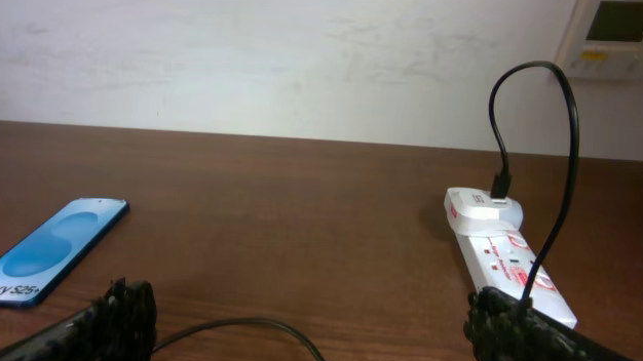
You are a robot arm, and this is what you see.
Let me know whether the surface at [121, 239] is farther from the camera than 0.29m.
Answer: yes
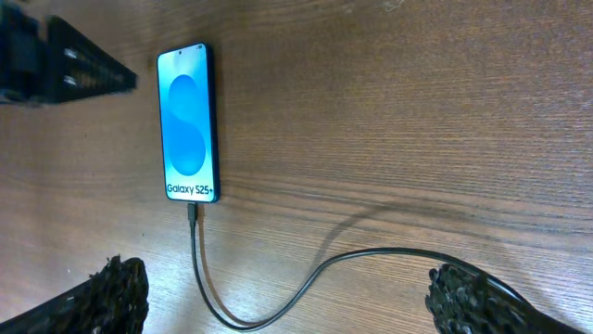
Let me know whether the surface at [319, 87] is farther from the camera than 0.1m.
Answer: yes
